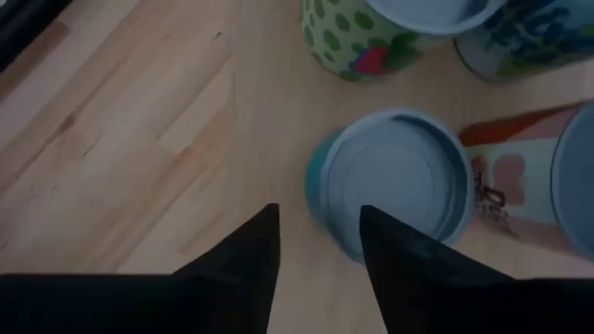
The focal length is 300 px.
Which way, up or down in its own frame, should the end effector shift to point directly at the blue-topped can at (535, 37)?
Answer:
up
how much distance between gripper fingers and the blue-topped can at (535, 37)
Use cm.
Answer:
11.2
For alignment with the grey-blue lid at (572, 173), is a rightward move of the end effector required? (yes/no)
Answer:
yes
